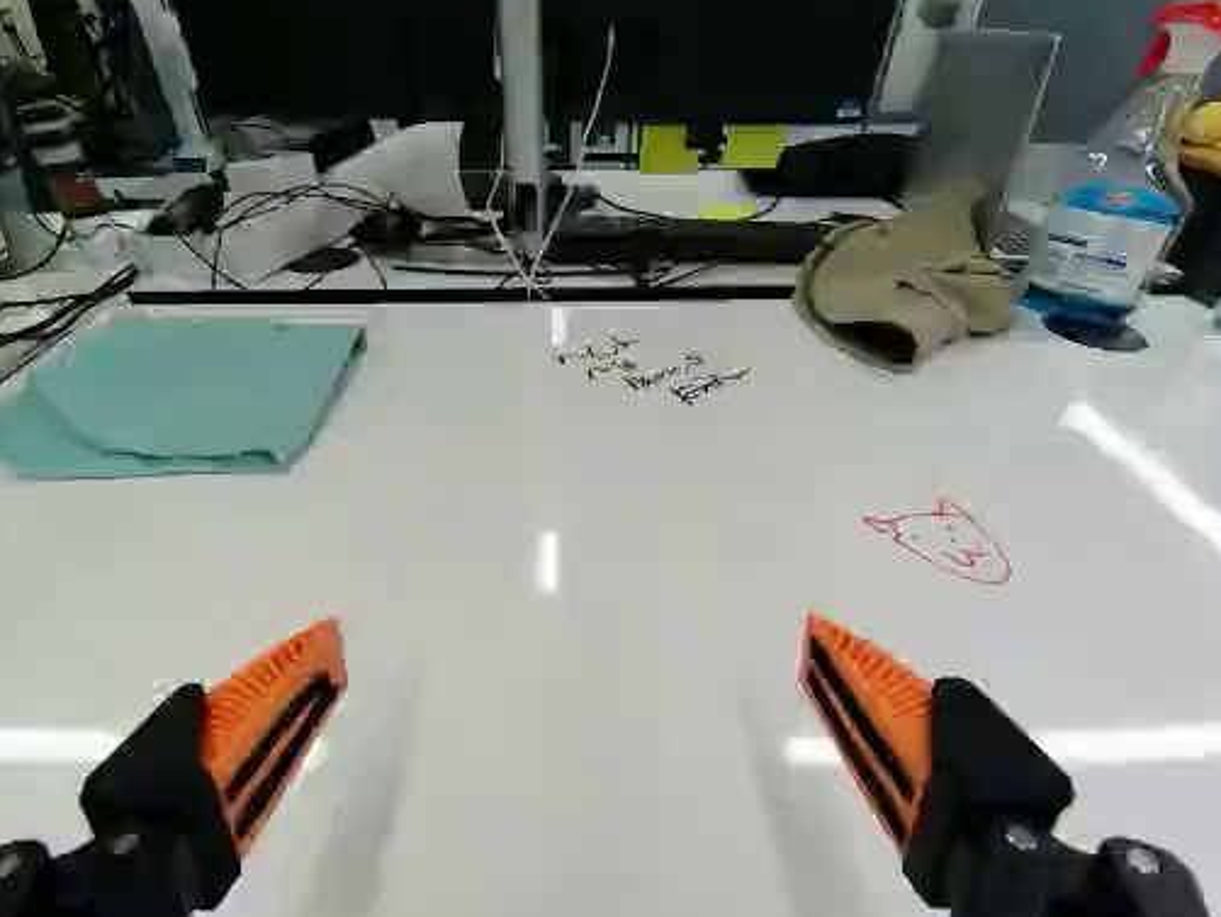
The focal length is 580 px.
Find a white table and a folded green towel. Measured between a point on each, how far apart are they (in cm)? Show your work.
White table: pixel (567, 874), depth ~ 21.0 cm
Folded green towel: pixel (178, 395), depth ~ 44.1 cm
Gap in the image plane ~ 36.8 cm
Depth gap = 44.1 - 21.0 = 23.1 cm
Total distance = sqrt(gap in the image plane**2 + depth gap**2) = sqrt(36.8**2 + 23.1**2) = 43.4 cm
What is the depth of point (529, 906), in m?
0.20
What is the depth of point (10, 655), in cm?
28.0
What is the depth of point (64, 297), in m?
0.72
